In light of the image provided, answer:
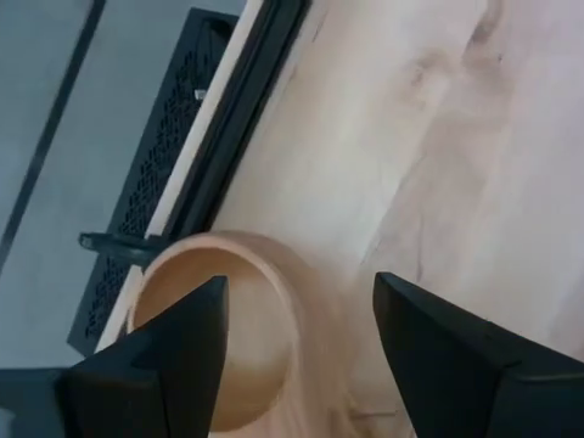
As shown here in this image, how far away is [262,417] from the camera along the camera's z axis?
159 mm

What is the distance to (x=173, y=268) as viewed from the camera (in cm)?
19.0

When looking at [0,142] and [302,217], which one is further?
[0,142]

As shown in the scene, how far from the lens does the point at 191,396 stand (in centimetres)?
7.0

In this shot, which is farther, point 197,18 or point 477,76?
point 197,18

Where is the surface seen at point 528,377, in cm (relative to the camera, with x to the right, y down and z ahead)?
(3.2, 2.2, 5.6)

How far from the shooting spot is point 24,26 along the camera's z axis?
67.33 inches

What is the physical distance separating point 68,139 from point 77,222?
349 millimetres

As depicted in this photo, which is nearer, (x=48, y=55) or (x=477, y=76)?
(x=477, y=76)

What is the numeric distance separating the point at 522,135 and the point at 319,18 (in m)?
0.131

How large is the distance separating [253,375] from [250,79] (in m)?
0.177

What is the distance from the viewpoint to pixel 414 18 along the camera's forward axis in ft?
0.725

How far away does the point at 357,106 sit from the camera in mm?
227

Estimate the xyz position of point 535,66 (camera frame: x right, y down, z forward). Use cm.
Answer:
(11.7, -7.4, 19.9)

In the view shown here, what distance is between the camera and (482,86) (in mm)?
206

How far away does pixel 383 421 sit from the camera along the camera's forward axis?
0.203 m

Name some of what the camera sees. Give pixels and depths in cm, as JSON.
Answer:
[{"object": "black frame rail", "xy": [234, 116], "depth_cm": 24.4}, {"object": "tan wooden cup", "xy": [262, 329], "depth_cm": 23.0}]

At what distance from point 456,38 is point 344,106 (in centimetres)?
6.6
